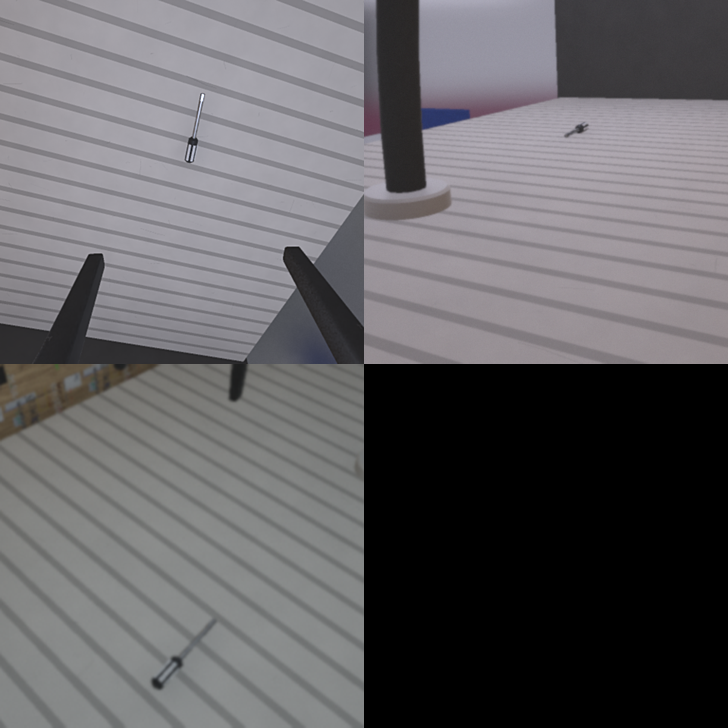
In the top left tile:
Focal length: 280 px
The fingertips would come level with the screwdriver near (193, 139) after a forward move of 29.3 cm.
